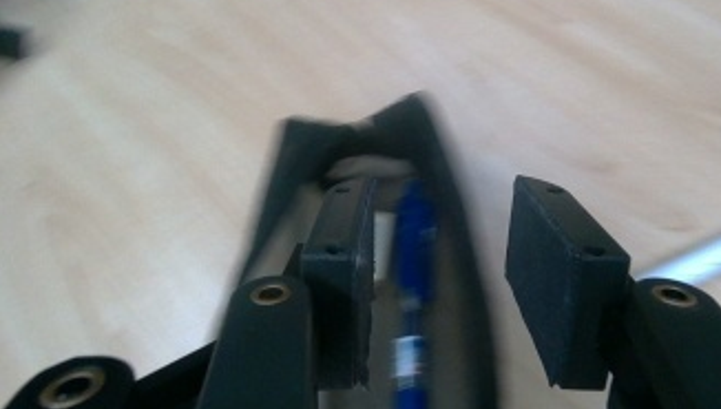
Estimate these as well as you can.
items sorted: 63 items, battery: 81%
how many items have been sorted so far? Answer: 63 items have been sorted so far.
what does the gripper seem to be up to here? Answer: picking up or placing a pen
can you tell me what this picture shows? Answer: a black gripper with two open jaws is over a dark, open container holding a blue pen, on a light wooden surface.
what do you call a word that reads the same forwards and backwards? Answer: a palindrome
which one is more distant pixel (x=122, y=319) or pixel (x=237, y=102) Answer: pixel (x=237, y=102)
What distance is pixel (x=51, y=147) from the camera at? Answer: 302 mm
What's the range from the camera to the blue pen at (x=410, y=297)? Answer: 214 mm
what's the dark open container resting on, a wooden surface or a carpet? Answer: wood
